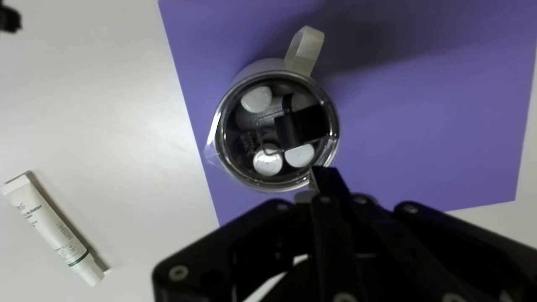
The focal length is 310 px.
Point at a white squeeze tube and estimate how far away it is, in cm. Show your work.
Position in the image: (52, 229)
Opposite edges: (10, 181), (101, 279)
Apparent span = sqrt((101 - 10)**2 + (279 - 181)**2) = 134 px
Real span ~ 14.4 cm
Depth = focal length * real span / apparent span = 310 * 14.4 / 134 = 33.3 cm
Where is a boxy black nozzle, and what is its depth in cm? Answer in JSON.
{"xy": [303, 125], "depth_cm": 20.0}
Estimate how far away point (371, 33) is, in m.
0.273
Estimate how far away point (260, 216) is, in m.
0.114
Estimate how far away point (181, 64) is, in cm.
28.1
